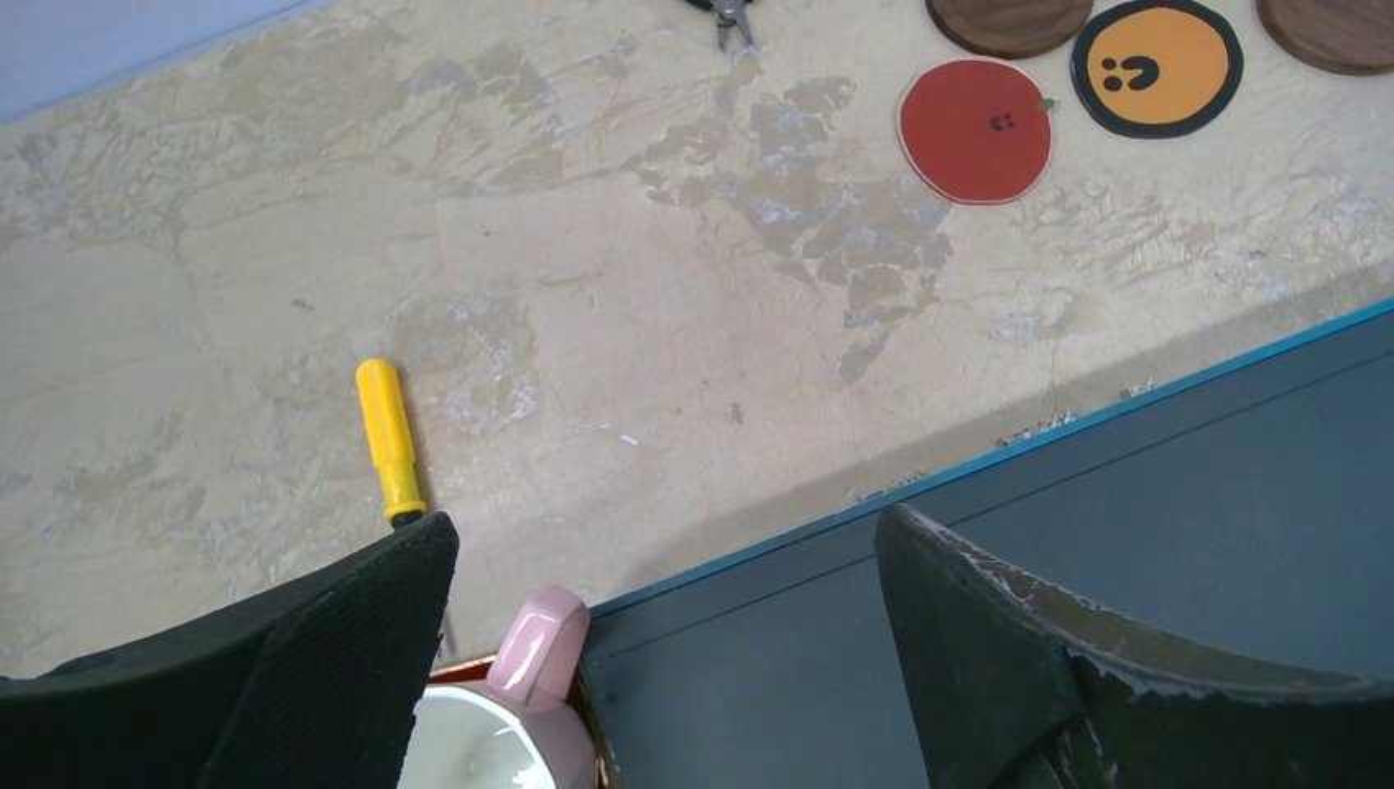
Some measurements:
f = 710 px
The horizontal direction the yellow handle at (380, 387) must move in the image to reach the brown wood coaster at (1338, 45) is right.
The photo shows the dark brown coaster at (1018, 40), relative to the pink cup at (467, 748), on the right.
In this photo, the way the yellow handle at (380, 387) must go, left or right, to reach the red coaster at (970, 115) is right.
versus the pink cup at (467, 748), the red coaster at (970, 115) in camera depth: farther
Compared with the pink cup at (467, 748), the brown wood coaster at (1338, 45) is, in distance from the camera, farther.
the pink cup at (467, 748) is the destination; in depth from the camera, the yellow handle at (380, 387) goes closer
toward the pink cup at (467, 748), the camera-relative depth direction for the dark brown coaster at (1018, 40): closer
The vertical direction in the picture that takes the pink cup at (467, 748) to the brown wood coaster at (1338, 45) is up.
